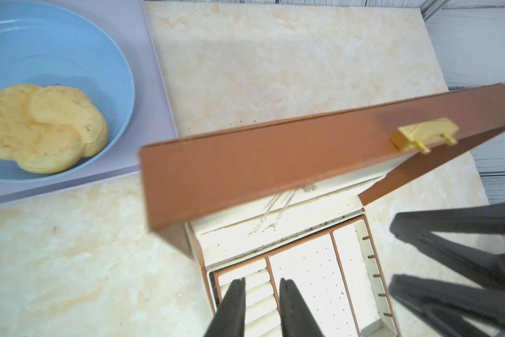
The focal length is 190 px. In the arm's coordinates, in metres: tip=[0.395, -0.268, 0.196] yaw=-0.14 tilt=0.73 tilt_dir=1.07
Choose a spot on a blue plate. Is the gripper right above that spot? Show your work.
Blue plate: at (40, 46)
Going straight down, the gripper lands at: (223, 249)
Gap right in the picture: about -0.213 m
Gap up in the picture: about 0.215 m
Picture right, in the arm's axes = (cos(yaw), sin(yaw)) = (cos(-0.14), sin(-0.14)) = (0.990, -0.140)
Picture up, in the arm's axes = (-sin(yaw), cos(yaw)) = (0.140, 0.990)
Move = gap right * picture right + gap up * picture up = -0.213 * (0.990, -0.140) + 0.215 * (0.140, 0.990) = (-0.181, 0.243) m
Target = tip + move = (0.395, -0.268) + (-0.181, 0.243) = (0.214, -0.025) m
Distance to move = sqrt((-0.181)^2 + 0.243^2) = 0.303 m
Lined up (within 0.02 m)? 0.303 >= 0.02, so no
